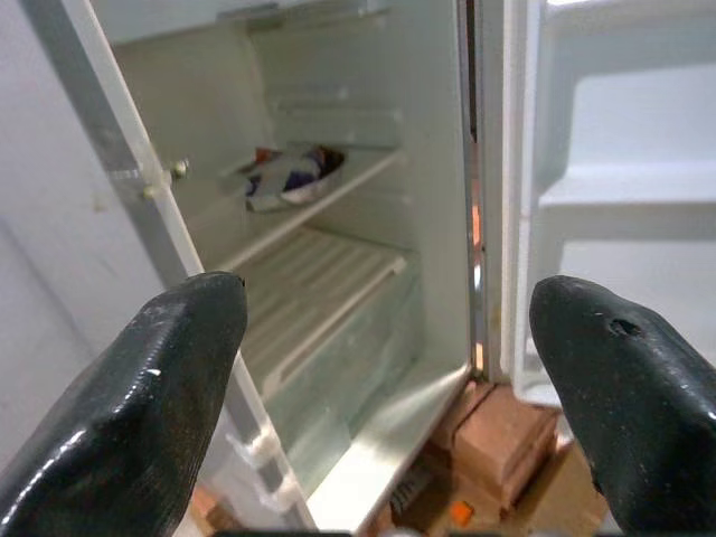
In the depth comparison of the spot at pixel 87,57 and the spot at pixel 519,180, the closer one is the spot at pixel 87,57.
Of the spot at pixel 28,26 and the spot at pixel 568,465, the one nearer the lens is the spot at pixel 28,26.
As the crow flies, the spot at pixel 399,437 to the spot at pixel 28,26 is 70 centimeters.
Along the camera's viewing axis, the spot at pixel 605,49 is 48 centimeters out.
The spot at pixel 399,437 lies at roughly 75 centimeters from the camera.
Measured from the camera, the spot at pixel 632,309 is 7 centimeters away.
